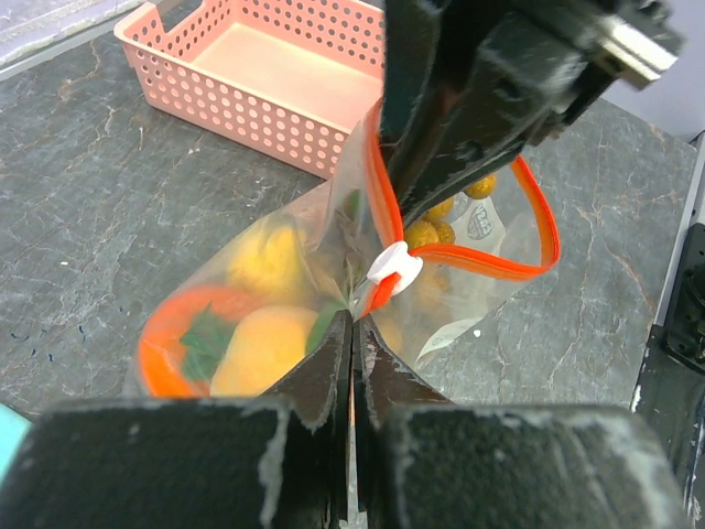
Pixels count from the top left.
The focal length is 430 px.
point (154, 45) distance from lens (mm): 444
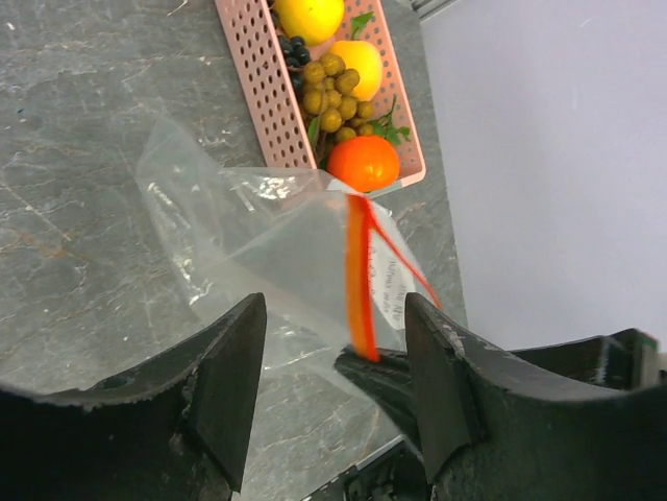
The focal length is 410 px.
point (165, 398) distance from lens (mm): 65
